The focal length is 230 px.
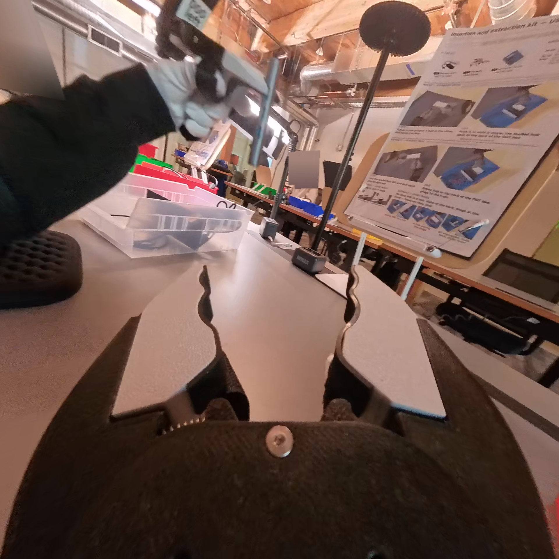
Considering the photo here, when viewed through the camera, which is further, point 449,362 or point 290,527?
point 449,362

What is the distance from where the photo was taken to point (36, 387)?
167mm

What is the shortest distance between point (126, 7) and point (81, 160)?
6.879 metres

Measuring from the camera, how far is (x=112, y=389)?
0.207 feet

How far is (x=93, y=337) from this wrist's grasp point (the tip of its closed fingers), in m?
0.201

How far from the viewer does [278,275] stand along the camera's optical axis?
52.2 cm

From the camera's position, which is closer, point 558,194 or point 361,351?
point 361,351

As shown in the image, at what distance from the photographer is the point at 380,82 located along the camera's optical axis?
432.9 cm

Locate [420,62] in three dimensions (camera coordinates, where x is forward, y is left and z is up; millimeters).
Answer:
(2695, -1618, 2495)

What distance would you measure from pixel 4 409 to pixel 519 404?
1.901ft

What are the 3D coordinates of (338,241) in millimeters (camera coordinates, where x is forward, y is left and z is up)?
(1992, -501, 320)

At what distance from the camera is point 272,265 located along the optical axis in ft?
1.895

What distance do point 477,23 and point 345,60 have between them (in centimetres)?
151.5

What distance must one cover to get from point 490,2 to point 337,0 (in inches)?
89.96

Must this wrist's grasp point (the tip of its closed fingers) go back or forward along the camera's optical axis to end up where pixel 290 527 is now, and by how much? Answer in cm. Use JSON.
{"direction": "back", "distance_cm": 10.6}

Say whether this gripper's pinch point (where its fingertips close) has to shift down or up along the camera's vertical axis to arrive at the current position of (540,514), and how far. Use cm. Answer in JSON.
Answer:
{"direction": "down", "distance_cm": 5.2}

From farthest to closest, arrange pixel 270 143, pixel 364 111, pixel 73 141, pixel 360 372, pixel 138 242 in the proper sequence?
pixel 364 111 > pixel 270 143 > pixel 138 242 > pixel 73 141 > pixel 360 372

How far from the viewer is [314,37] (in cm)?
353.8

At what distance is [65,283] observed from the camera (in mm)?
255

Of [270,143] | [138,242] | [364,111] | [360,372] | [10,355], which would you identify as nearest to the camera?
[360,372]

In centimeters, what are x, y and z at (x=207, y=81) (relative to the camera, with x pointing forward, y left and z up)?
(26.6, 8.2, 22.5)

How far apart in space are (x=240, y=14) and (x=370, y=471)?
20.403ft

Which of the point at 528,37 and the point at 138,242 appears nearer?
the point at 138,242

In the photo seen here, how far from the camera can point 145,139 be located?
304mm

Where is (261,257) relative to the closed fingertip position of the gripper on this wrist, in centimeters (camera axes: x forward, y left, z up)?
(45.6, 4.6, 4.7)

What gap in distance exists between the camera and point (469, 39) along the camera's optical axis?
478 millimetres

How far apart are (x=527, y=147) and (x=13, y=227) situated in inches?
28.20
